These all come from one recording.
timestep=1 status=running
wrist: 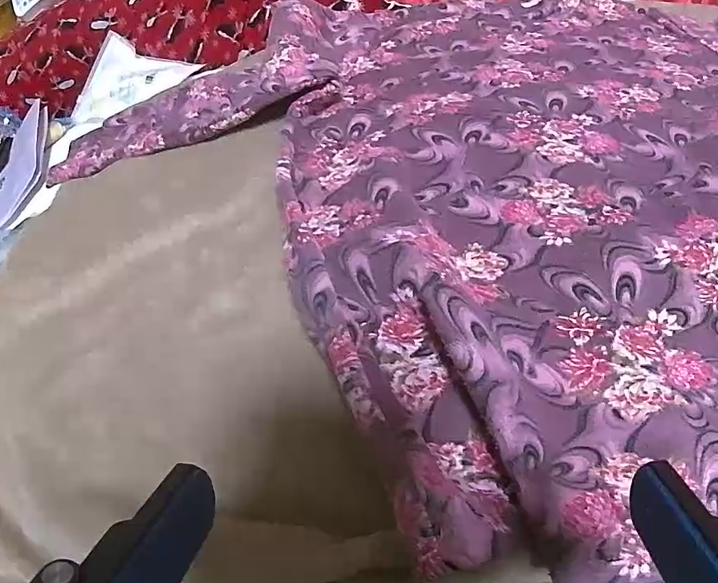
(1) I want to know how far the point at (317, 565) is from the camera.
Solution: The range from the camera to the point at (317, 565) is 0.173 metres.
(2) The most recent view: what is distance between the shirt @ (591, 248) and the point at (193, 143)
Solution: The distance of the shirt @ (591, 248) from the point at (193, 143) is about 0.333 metres.
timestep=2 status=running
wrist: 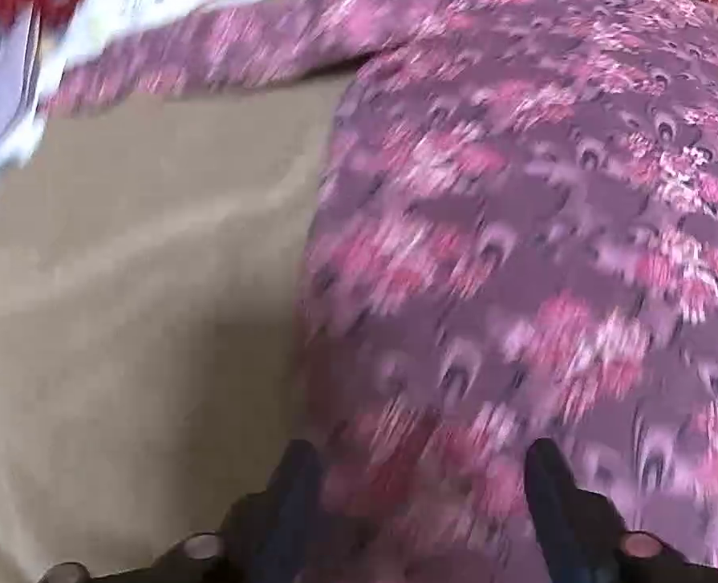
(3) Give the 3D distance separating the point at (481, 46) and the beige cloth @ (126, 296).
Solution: The segment joining the point at (481, 46) and the beige cloth @ (126, 296) has a length of 0.311 metres.
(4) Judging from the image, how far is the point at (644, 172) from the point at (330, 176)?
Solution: The distance from the point at (644, 172) to the point at (330, 176) is 0.192 metres.
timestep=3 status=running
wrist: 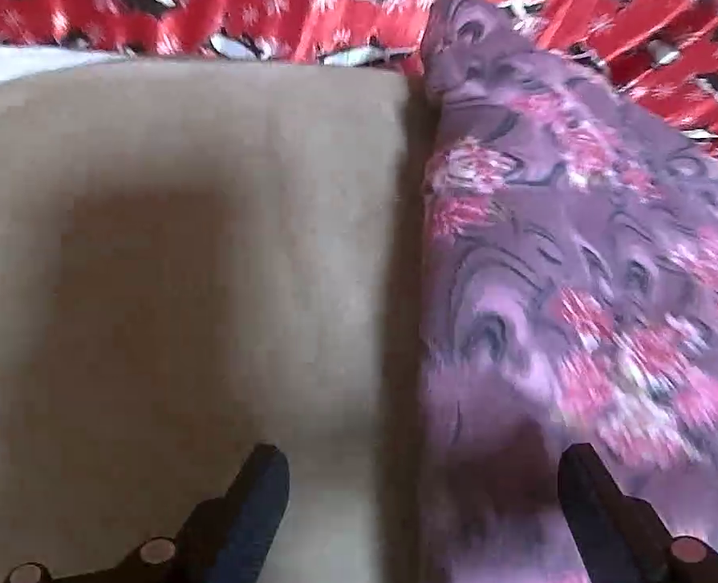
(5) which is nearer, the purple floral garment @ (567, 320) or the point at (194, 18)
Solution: Of the purple floral garment @ (567, 320) and the point at (194, 18), the one in front from the camera's view is the purple floral garment @ (567, 320).
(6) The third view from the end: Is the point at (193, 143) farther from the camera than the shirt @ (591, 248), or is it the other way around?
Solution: As for the point at (193, 143) and the shirt @ (591, 248), the farther away is the point at (193, 143).
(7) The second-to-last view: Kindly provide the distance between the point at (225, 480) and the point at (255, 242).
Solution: Straight-line distance, the point at (225, 480) to the point at (255, 242): 0.129 metres.
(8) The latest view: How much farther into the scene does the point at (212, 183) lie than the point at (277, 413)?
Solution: The depth of the point at (212, 183) minus the depth of the point at (277, 413) comes out to 0.029 metres.
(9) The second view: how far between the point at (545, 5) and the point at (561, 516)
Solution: Taking depth into account, the point at (545, 5) and the point at (561, 516) are 0.445 metres apart.
